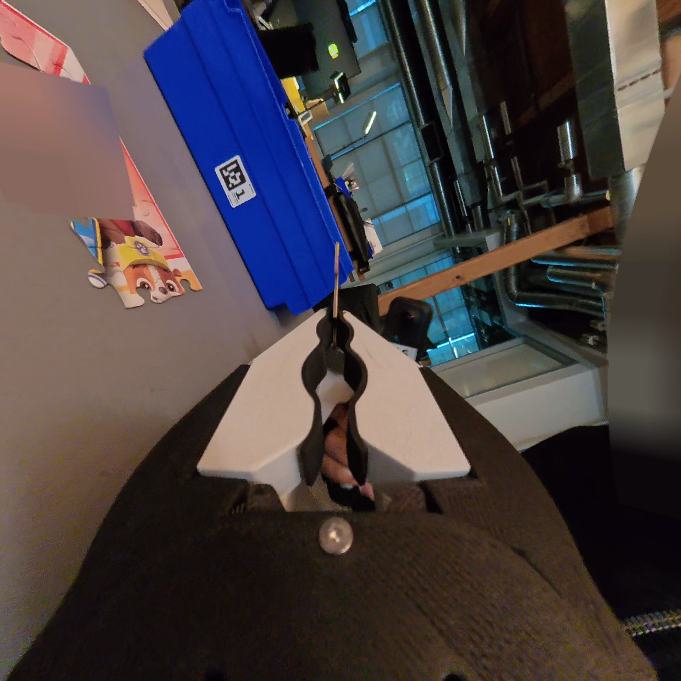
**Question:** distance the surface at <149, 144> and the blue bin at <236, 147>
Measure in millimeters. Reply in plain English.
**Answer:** The 3D distance between the surface at <149, 144> and the blue bin at <236, 147> comes to 80 millimeters.

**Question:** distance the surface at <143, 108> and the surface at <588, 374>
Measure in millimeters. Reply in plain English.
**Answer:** The 3D distance between the surface at <143, 108> and the surface at <588, 374> comes to 3533 millimeters.

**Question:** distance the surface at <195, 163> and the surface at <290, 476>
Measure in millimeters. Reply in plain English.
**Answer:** The 3D distance between the surface at <195, 163> and the surface at <290, 476> comes to 341 millimeters.

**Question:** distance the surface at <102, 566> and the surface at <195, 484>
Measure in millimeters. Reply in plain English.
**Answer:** The 3D distance between the surface at <102, 566> and the surface at <195, 484> comes to 18 millimeters.

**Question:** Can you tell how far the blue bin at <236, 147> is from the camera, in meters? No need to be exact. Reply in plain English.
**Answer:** Relative to the camera, the blue bin at <236, 147> sits at a depth of 0.28 meters.

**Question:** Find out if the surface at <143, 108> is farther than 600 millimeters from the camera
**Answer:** no

